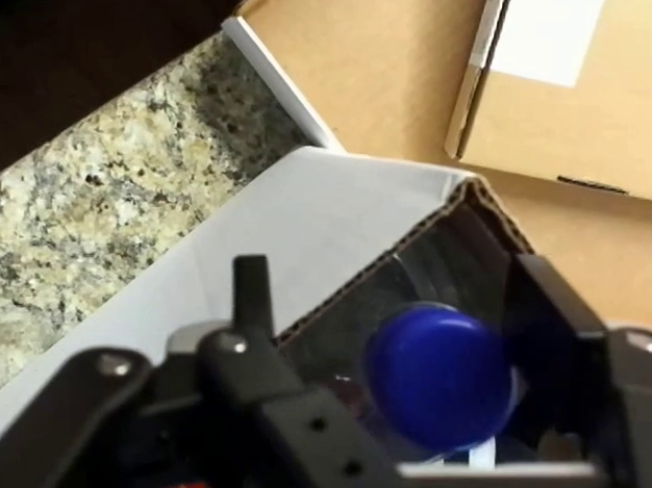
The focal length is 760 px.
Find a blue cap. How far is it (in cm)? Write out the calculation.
Pixel: (435, 363)
Opposite edges: (415, 306), (463, 448)
Size in pixels = √((463 - 415)² + (448 - 306)²) = 150 px
True size ≈ 3.1 cm
Distance = focal length × true size / size in pixels = 760 × 3.1 / 150 = 15.7 cm
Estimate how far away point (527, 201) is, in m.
0.455
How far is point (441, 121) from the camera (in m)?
0.440
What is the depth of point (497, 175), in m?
0.448
